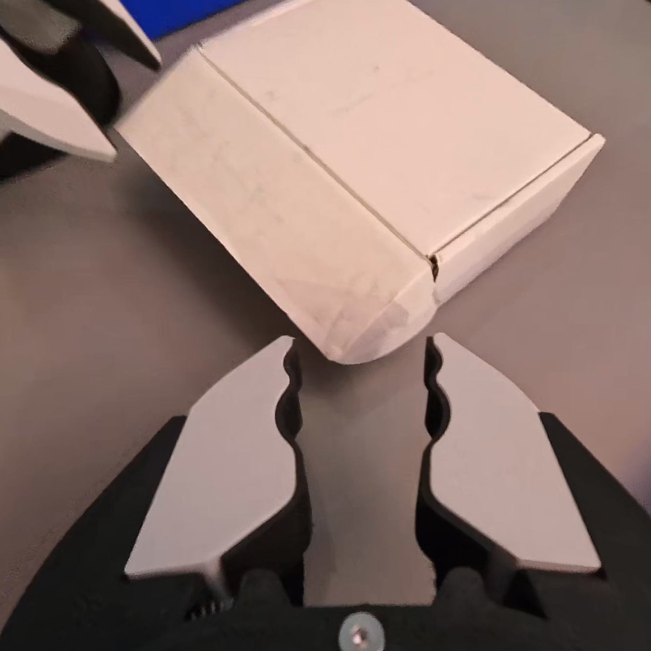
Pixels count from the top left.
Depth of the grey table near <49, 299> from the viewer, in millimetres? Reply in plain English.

The range from the camera to the grey table near <49, 299> is 208 millimetres.

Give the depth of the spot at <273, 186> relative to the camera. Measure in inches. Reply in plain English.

The camera sees the spot at <273, 186> at a depth of 6.5 inches.

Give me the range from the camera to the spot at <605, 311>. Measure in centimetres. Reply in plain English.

The depth of the spot at <605, 311> is 19.1 centimetres.

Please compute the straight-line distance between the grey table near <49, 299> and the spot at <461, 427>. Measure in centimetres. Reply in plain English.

As the crow flies, the grey table near <49, 299> to the spot at <461, 427> is 20.6 centimetres.

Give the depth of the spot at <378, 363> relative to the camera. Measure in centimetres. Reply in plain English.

The distance from the camera to the spot at <378, 363> is 18.5 centimetres.

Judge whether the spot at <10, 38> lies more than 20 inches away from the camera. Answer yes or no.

no

